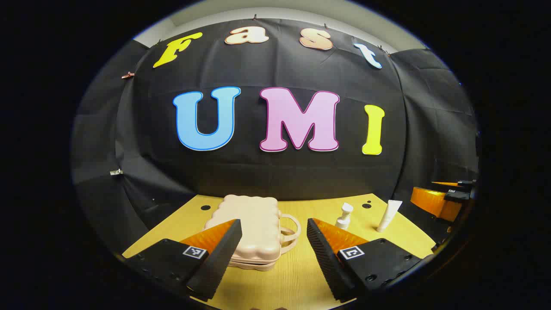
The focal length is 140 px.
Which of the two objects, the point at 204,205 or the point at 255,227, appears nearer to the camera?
the point at 255,227

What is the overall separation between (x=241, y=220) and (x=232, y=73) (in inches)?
25.56

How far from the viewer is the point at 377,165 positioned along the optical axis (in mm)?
646

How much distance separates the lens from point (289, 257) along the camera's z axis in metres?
0.331

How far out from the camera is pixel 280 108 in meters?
0.541

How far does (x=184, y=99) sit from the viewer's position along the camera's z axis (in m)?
0.485

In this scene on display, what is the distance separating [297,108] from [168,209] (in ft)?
3.187

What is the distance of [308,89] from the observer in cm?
52.4

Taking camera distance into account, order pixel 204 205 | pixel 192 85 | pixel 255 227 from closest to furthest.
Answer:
pixel 255 227 → pixel 192 85 → pixel 204 205

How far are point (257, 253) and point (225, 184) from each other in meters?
0.470

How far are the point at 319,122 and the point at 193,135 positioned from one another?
57.2 cm

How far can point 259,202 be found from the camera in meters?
0.468

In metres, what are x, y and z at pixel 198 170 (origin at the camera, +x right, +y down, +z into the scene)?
(-0.389, 0.071, 0.619)

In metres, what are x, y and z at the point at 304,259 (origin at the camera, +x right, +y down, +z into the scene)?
(0.095, 0.369, 0.319)

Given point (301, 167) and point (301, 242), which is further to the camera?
point (301, 167)

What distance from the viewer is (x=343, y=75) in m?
0.505

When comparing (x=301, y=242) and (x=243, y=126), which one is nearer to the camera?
(x=301, y=242)

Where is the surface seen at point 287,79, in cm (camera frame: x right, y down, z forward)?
(5.4, -38.8, 50.9)

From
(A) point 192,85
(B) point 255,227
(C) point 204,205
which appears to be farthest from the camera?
(C) point 204,205

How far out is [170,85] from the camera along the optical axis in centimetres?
45.5

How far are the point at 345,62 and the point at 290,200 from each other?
90.5 centimetres

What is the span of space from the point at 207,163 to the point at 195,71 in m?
0.533

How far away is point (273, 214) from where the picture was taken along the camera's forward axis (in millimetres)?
404
